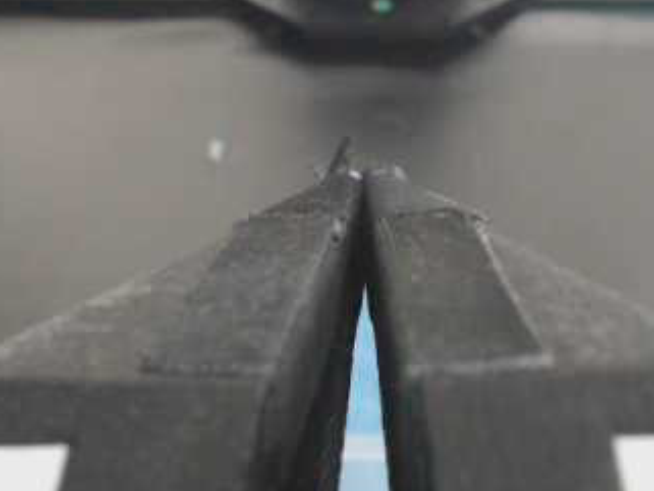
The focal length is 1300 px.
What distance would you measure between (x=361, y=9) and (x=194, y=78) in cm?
11.0

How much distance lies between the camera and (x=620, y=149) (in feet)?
2.272

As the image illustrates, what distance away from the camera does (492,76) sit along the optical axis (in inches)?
30.01

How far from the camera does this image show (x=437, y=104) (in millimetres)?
734

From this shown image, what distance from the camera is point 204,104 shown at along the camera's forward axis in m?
0.736

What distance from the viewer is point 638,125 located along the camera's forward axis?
0.713 meters

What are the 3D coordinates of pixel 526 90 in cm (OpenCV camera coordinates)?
(11.6, -9.0, 74.7)

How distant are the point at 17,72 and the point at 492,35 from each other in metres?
0.290

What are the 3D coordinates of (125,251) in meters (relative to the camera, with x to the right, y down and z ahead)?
(-0.096, 0.003, 0.623)

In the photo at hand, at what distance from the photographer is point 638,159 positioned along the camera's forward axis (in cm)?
68.5

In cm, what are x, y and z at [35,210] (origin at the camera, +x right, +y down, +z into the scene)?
(-14.5, -1.7, 65.2)

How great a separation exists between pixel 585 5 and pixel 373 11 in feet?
0.498

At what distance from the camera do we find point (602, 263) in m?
0.612

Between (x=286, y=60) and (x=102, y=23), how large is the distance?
0.427 feet

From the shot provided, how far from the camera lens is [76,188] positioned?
2.188 ft

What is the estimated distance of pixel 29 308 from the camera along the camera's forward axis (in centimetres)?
59.2

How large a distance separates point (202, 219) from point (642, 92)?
276 mm

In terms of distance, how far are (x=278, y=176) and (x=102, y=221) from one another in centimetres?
9.2
